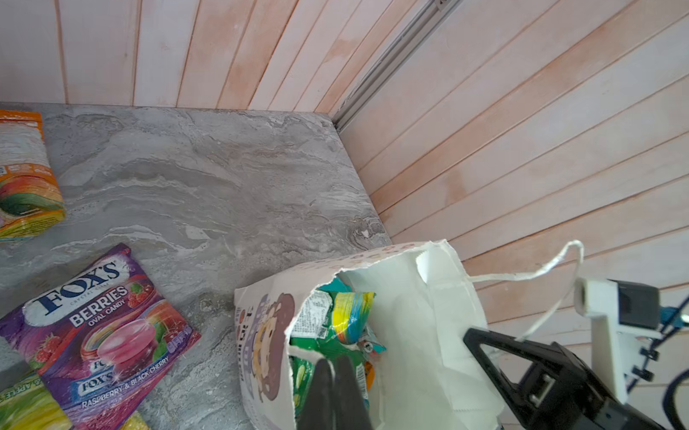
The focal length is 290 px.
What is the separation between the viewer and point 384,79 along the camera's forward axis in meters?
0.66

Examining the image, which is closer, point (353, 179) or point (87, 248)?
point (87, 248)

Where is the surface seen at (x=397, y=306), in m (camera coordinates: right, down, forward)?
(0.062, 0.102, 0.346)

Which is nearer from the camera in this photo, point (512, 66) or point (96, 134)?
point (96, 134)

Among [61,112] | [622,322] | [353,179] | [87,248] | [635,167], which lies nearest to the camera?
[622,322]

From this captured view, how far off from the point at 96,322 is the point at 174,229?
0.468 feet

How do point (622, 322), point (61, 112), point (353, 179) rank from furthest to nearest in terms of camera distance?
point (353, 179) → point (61, 112) → point (622, 322)

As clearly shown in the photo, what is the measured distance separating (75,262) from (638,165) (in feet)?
2.56

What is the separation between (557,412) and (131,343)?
40.4cm

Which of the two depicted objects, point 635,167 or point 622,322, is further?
point 635,167

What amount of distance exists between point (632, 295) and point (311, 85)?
0.57 meters

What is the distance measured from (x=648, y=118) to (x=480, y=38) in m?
0.28

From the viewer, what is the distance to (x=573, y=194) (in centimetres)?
50.8

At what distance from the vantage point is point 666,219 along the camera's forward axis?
44.6 centimetres

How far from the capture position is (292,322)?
0.22 metres

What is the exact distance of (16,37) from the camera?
28.7 centimetres

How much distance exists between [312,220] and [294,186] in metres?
0.07

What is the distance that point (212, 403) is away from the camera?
0.35 meters

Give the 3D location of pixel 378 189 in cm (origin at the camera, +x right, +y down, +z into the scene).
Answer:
(8.7, -6.4, 75.3)

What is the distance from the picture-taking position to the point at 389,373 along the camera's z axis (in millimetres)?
360

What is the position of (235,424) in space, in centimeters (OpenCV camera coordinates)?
(-13.7, 24.5, 35.9)

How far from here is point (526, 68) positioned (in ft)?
1.66

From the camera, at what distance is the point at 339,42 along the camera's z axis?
533mm
